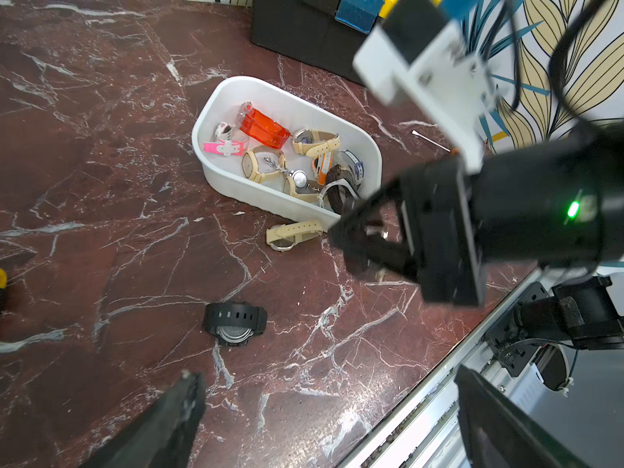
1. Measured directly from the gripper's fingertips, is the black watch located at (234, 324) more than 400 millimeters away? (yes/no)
no
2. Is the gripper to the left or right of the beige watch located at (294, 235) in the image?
right
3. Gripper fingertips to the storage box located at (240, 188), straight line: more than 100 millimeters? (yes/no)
yes
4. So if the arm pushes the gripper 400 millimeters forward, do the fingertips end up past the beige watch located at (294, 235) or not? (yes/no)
yes
